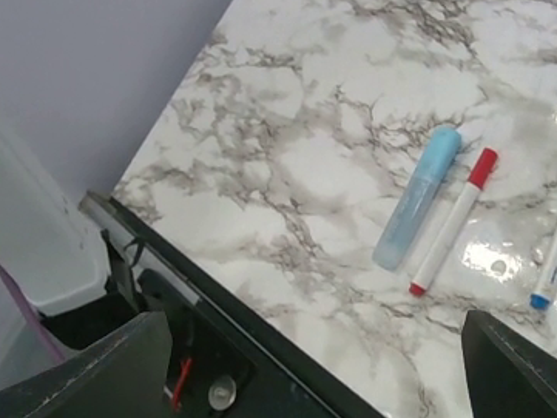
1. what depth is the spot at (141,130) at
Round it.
The depth is 80 centimeters.
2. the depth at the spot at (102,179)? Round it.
It's about 80 centimeters away.
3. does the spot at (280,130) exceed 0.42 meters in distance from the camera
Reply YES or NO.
YES
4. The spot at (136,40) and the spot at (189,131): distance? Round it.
14 centimeters
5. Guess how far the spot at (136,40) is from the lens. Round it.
Its depth is about 76 centimeters.
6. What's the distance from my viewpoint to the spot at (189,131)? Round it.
I'd say 71 centimeters.
